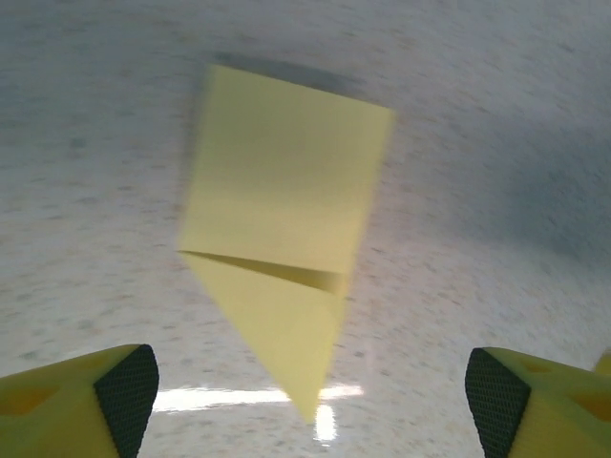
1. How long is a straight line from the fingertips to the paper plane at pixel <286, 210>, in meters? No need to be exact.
0.12
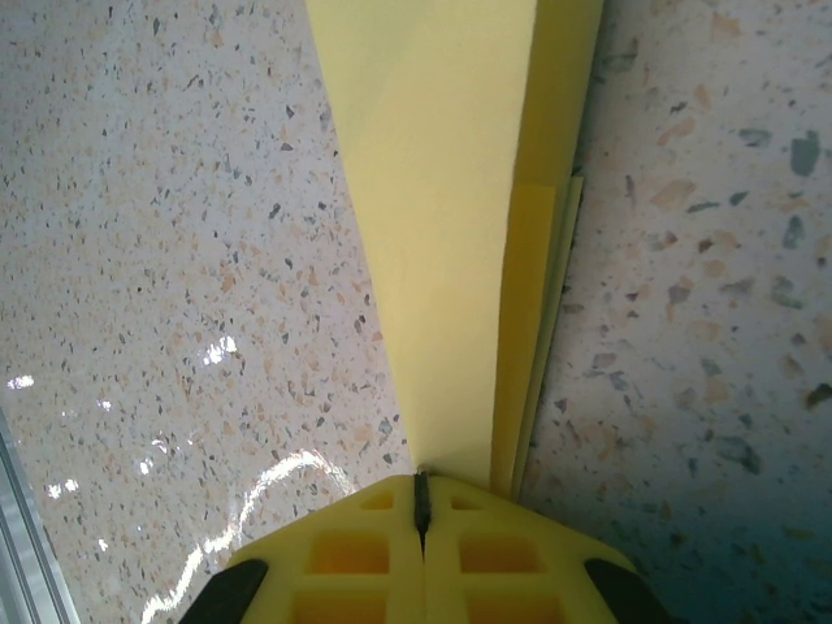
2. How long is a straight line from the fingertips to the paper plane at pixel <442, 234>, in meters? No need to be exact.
0.05
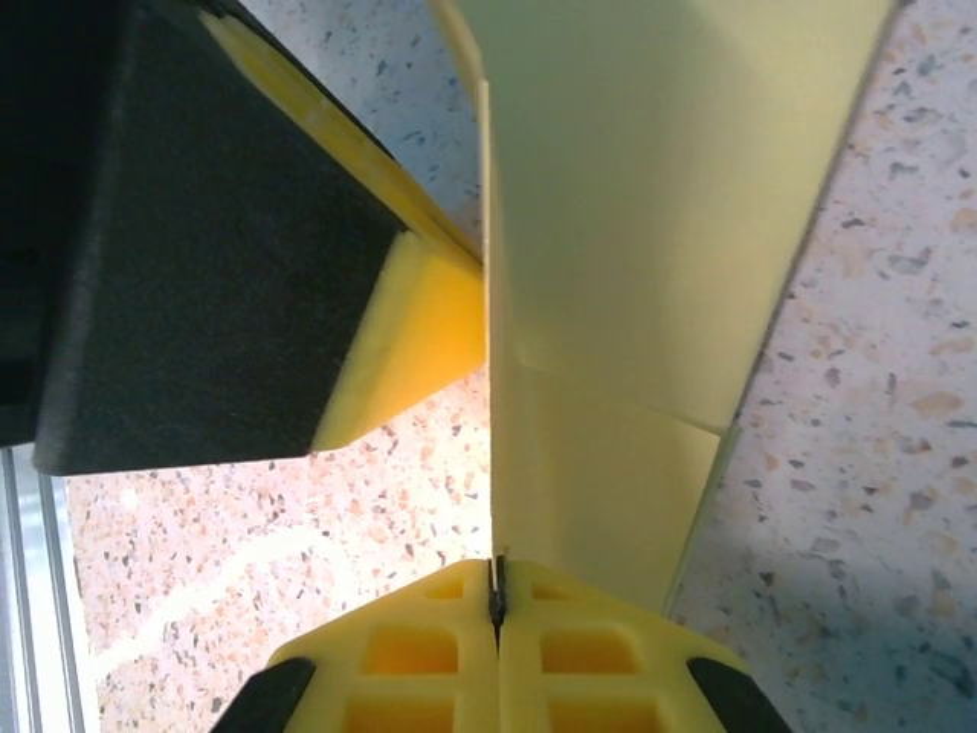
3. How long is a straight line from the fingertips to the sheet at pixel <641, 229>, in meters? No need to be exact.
0.07
